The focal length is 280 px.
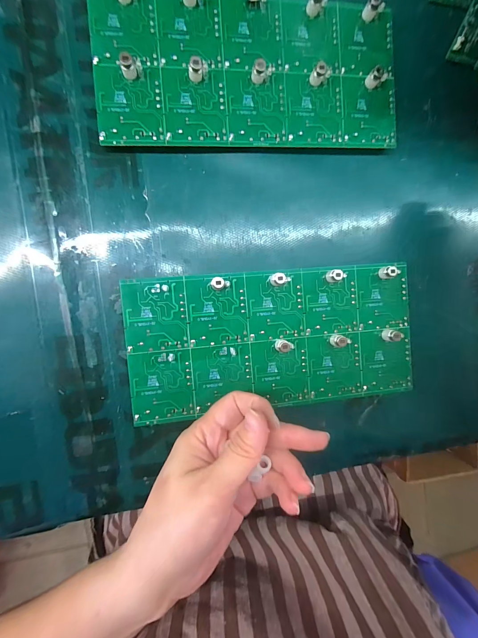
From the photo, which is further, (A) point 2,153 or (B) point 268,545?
(B) point 268,545

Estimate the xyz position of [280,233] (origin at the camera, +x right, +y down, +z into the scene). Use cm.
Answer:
(3.3, -6.9, 22.8)

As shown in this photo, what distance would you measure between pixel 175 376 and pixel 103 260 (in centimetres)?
10.1

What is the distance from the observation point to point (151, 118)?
202mm

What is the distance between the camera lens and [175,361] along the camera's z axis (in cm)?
21.0

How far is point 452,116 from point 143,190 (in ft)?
0.881

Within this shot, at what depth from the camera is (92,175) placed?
0.206m

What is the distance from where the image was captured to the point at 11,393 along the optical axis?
0.202 meters

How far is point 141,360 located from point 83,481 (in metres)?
0.102

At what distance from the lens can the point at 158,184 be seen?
0.695ft

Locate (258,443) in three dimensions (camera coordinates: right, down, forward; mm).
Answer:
(11, 71, 162)

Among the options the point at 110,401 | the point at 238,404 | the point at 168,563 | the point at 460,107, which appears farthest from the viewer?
the point at 460,107

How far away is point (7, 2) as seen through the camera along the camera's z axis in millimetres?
193

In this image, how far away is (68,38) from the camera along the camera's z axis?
0.200 meters

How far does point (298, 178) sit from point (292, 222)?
3.4 cm

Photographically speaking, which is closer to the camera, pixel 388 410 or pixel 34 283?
pixel 34 283

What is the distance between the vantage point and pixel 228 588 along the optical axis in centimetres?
19.2

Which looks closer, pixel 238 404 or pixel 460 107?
pixel 238 404

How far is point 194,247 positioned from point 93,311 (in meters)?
0.090

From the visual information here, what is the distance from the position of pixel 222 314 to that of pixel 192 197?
0.304 ft

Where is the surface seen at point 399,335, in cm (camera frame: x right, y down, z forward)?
(12.9, 1.3, 22.5)

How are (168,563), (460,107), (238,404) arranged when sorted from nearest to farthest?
1. (168,563)
2. (238,404)
3. (460,107)

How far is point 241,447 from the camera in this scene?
0.528 feet
